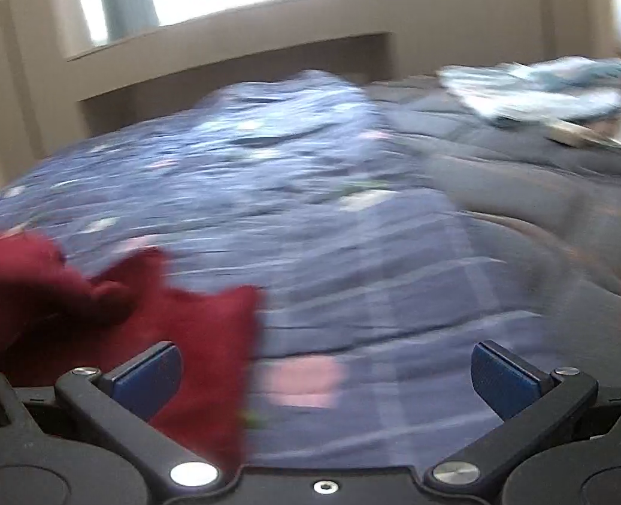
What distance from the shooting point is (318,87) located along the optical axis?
109.4 cm

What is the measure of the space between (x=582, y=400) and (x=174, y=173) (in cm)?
68.2

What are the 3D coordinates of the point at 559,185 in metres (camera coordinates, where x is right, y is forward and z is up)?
(0.293, 0.467, 0.078)

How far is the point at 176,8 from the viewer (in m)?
1.988

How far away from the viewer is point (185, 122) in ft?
3.714

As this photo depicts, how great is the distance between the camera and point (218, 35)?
64.10 inches

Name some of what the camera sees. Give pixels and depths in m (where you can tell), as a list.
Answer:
- red garment (21, 303)
- grey quilt (620, 256): 0.321 m

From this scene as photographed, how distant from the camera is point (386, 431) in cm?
19.4

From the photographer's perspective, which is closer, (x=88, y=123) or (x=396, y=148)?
(x=396, y=148)

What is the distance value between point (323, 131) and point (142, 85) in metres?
1.537

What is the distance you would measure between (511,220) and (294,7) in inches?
59.94

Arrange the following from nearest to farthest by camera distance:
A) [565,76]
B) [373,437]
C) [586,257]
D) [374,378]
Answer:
[373,437]
[374,378]
[586,257]
[565,76]

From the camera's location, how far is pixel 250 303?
29.1 cm

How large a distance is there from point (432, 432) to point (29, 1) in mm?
2168

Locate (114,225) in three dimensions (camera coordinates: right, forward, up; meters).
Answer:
(-0.253, 0.538, 0.033)

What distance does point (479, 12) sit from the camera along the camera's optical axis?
5.210 feet

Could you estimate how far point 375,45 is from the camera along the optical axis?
174.8 cm

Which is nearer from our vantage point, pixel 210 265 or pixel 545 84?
pixel 210 265
